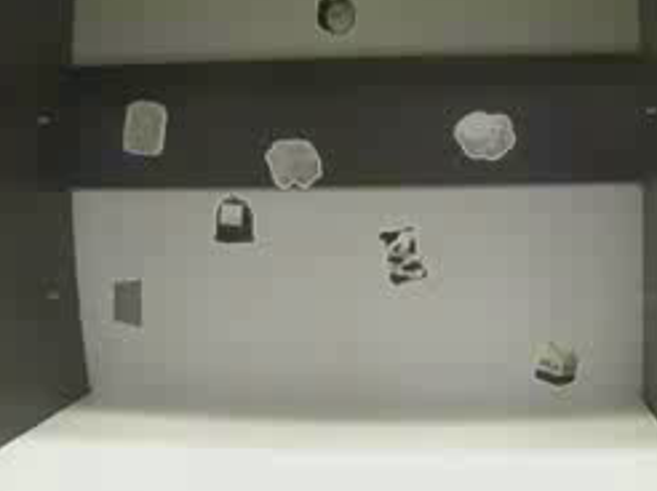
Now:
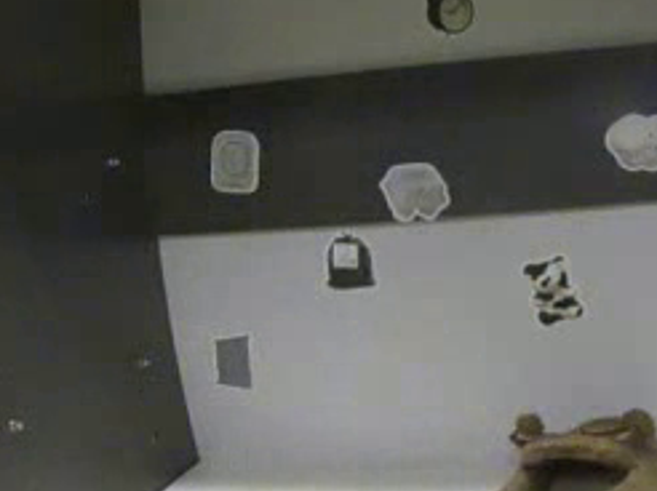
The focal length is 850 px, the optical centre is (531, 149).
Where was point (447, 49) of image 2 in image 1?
[330, 47]
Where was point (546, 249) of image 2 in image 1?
[399, 219]
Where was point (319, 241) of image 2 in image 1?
[210, 200]
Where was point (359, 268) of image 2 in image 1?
[242, 225]
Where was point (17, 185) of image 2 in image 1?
out of view
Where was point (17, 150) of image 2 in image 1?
out of view
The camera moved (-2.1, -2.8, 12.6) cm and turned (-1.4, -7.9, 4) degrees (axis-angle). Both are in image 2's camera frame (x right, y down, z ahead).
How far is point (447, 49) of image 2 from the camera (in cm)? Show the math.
Same point in image 1: (330, 47)
Lens distortion: too large to triangulate
Depth by eye ~ 64.1 cm
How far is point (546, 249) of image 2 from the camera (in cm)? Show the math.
Same point in image 1: (399, 219)
Lens distortion: too large to triangulate
Depth by eye ~ 63.8 cm
